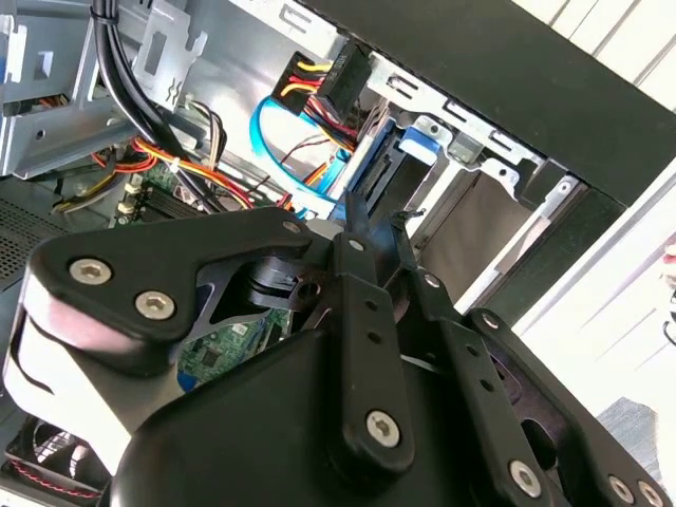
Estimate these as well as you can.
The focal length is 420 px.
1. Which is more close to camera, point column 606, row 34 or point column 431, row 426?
Point column 431, row 426
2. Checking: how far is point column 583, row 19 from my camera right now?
About 0.289 m
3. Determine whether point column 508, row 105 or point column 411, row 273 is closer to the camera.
Point column 411, row 273
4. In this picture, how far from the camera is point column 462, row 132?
About 0.180 m
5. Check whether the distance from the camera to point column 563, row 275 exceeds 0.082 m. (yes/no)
Yes
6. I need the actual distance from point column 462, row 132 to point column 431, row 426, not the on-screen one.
About 0.137 m
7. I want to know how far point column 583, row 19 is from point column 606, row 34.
About 0.020 m
